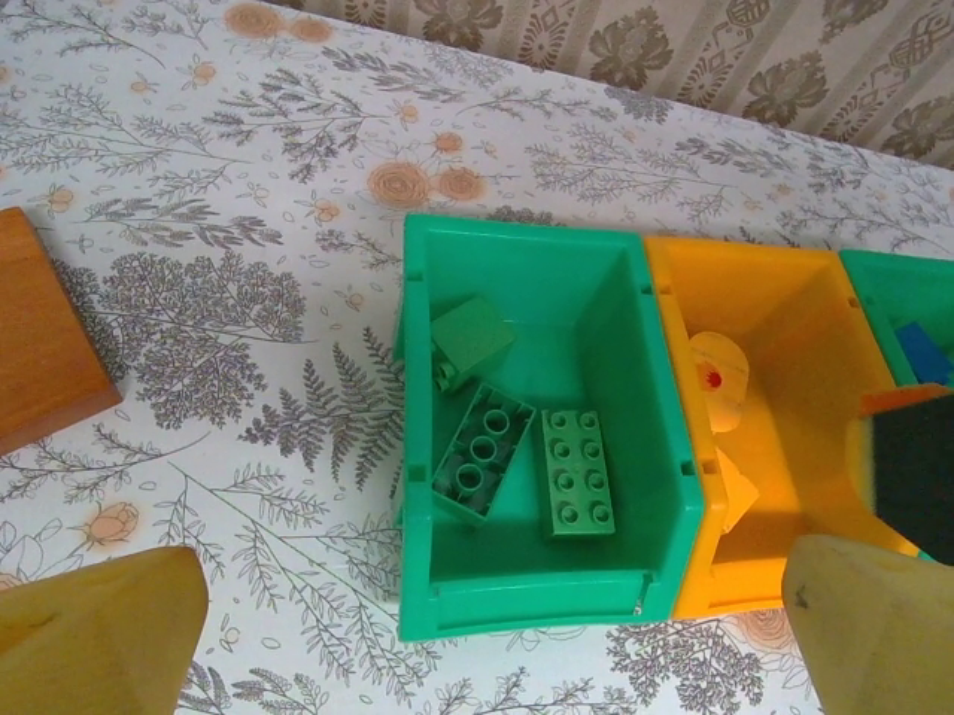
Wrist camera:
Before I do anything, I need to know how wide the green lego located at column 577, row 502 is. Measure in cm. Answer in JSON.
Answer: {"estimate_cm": 3.1}
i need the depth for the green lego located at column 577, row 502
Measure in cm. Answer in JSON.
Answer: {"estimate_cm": 28.4}
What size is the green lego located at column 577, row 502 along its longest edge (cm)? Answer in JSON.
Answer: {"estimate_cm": 6.3}
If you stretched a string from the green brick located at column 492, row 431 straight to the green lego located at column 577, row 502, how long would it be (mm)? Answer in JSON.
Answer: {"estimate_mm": 56}
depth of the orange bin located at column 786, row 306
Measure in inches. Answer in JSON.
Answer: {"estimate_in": 13.4}
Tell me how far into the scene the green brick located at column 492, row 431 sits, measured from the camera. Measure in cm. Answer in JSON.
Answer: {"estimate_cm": 30.2}
